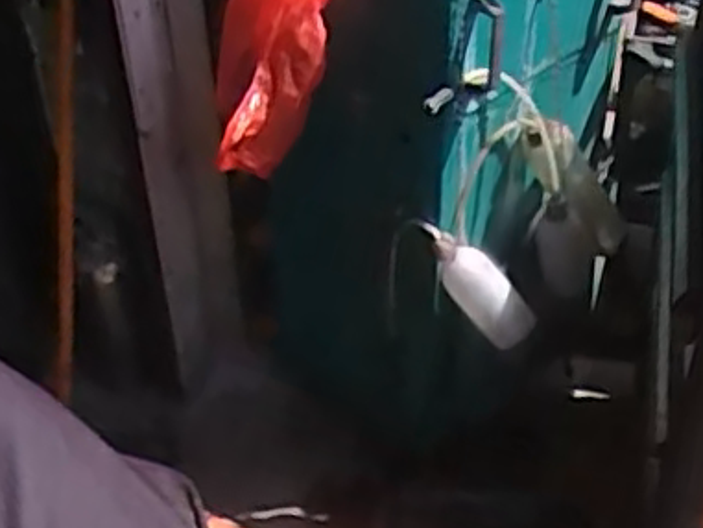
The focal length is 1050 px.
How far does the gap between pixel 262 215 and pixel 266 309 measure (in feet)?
1.148

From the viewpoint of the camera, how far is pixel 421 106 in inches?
54.27

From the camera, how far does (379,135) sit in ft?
4.704

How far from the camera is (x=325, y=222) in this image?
5.393ft

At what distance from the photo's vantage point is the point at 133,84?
69.23 inches

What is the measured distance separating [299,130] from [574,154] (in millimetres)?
435

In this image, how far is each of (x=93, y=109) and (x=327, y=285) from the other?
19.93 inches

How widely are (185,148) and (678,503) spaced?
38.33 inches

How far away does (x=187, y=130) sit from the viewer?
1.745 m

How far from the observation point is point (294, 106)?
1.484m

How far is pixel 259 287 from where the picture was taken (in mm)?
1972

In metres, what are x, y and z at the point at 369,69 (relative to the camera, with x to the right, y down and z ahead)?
(0.027, -0.256, 1.398)

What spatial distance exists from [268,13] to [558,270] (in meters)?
0.583

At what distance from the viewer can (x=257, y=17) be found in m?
1.525

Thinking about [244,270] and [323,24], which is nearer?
[323,24]

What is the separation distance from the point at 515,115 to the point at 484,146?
0.064 metres

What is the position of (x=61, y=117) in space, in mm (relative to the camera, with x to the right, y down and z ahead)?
(-503, -258, 1940)

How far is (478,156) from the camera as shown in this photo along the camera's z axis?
1530mm

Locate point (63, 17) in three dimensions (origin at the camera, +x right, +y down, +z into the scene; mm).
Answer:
(-467, -406, 1821)

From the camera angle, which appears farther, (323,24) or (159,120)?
(159,120)
